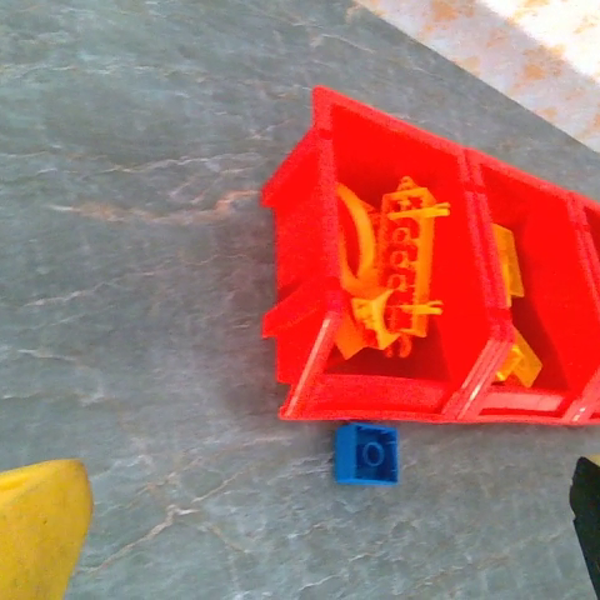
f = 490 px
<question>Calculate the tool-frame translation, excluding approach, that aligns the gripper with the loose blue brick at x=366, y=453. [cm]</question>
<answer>It's 2.3 cm right and 13.4 cm down in the gripper's frame.</answer>
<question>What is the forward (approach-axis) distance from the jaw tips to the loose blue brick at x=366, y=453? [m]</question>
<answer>0.152 m in the pointing direction.</answer>
